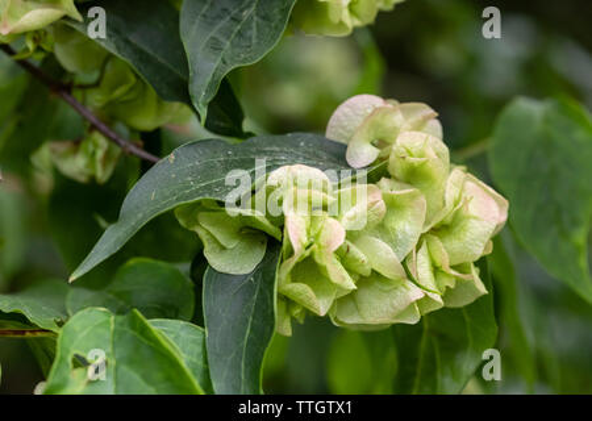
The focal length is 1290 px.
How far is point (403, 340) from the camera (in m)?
0.440
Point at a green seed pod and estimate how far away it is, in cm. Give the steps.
Pixel: (378, 126)
Edge pixels: (326, 134), (437, 115)
Apparent size = √((437 - 326)² + (134 - 115)²) = 113 px
Real size ≈ 3.4 cm
Depth = focal length × real size / apparent size = 1290 × 3.4 / 113 = 38.8 cm
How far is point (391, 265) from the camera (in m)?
0.360
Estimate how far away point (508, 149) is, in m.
0.519
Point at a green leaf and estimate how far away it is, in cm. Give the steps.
Pixel: (205, 180)
Edge pixels: (71, 278), (340, 144)
Apparent size = √((340 - 71)² + (278 - 144)²) = 301 px
Real size ≈ 8.5 cm
Depth = focal length × real size / apparent size = 1290 × 8.5 / 301 = 36.4 cm
